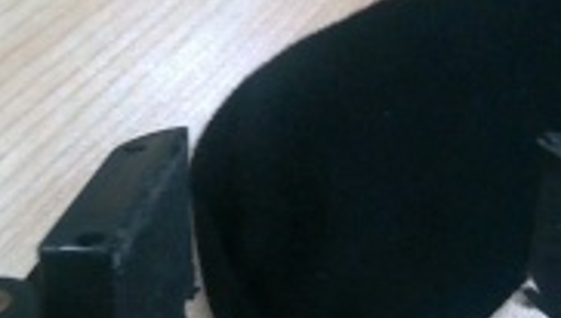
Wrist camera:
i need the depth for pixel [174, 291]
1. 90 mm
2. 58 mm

1. 90 mm

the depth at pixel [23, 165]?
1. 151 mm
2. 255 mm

1. 151 mm

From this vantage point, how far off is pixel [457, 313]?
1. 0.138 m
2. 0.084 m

1. 0.138 m

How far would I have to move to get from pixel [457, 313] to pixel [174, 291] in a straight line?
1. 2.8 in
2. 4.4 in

1. 2.8 in

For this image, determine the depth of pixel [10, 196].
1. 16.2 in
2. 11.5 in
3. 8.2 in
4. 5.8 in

4. 5.8 in

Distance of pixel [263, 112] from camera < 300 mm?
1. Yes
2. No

1. Yes

